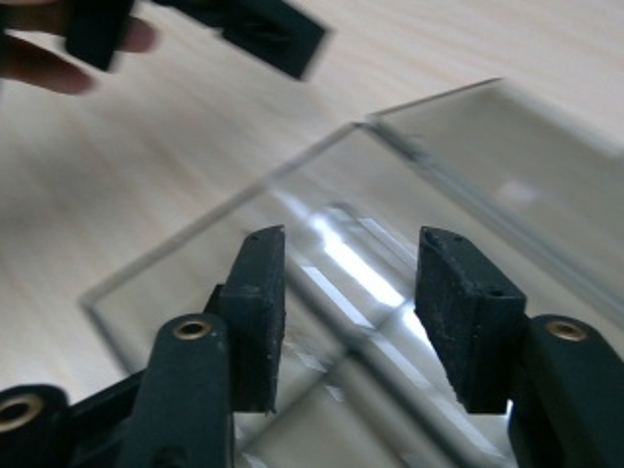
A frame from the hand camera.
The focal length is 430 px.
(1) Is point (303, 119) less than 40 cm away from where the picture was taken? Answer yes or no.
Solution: yes
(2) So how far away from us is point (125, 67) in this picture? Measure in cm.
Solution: approximately 27.0 cm
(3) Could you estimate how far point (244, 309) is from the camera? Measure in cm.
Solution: approximately 7.3 cm
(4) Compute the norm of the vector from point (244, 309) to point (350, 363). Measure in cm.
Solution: approximately 10.2 cm
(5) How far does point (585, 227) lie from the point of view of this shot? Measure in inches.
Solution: approximately 7.8 in
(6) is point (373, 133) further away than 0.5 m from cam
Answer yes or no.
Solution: no
